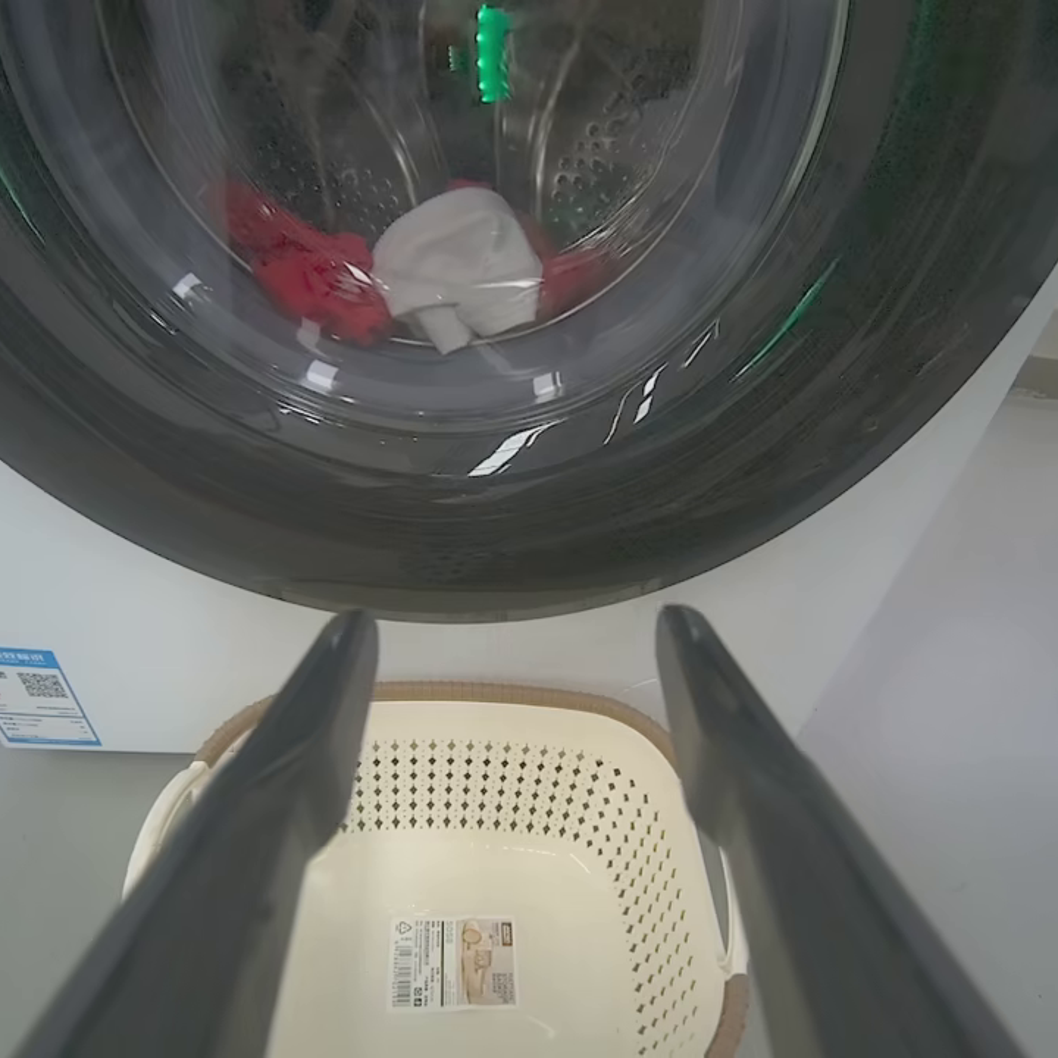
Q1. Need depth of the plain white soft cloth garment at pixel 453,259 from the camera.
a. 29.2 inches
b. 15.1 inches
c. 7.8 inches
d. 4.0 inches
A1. b. 15.1 inches

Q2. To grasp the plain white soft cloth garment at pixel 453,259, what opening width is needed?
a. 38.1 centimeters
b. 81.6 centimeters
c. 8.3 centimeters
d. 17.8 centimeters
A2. c. 8.3 centimeters

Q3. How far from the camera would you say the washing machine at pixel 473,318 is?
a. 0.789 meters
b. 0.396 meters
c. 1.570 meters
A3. b. 0.396 meters

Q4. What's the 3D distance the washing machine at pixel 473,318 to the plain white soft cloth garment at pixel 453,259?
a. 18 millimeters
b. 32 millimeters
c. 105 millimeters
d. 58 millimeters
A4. b. 32 millimeters

